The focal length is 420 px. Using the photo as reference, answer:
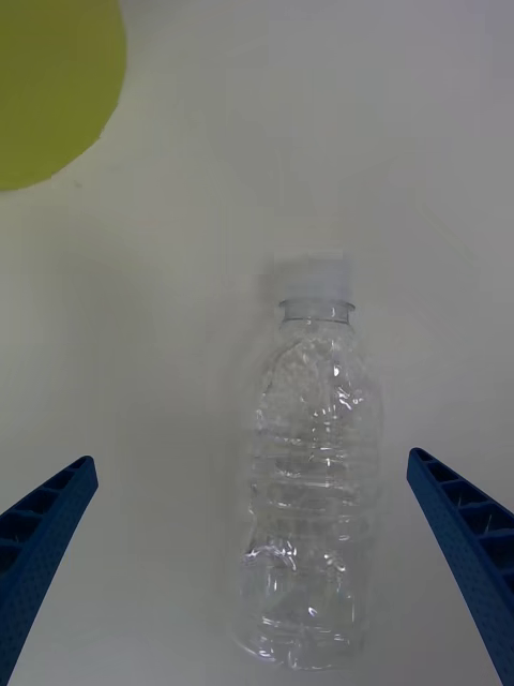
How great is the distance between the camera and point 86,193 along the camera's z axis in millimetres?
229

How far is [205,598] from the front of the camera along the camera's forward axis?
0.21 meters

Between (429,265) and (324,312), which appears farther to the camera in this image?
(429,265)

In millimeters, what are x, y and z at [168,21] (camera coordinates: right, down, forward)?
(-49, -183, 236)

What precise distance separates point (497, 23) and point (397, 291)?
6.36 inches

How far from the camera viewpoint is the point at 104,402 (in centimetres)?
21.9

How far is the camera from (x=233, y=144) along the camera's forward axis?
23.0cm

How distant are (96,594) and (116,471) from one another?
0.06 metres

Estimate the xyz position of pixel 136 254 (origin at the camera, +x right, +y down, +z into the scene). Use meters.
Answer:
(-0.064, -0.049, 0.226)

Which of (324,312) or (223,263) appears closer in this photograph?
(324,312)

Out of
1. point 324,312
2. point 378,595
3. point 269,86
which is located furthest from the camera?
point 269,86

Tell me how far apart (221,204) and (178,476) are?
145 millimetres

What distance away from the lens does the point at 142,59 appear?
23.4 cm

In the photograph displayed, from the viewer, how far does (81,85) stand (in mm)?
197

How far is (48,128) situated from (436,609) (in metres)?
0.30

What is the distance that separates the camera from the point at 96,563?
8.28 inches

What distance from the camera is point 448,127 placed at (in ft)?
0.74

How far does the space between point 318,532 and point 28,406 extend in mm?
160

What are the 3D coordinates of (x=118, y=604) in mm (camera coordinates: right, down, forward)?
(-68, 129, 208)

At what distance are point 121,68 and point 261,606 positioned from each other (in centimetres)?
26.9

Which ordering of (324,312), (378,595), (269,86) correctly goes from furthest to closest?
(269,86) > (378,595) > (324,312)

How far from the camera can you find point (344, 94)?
23.0cm
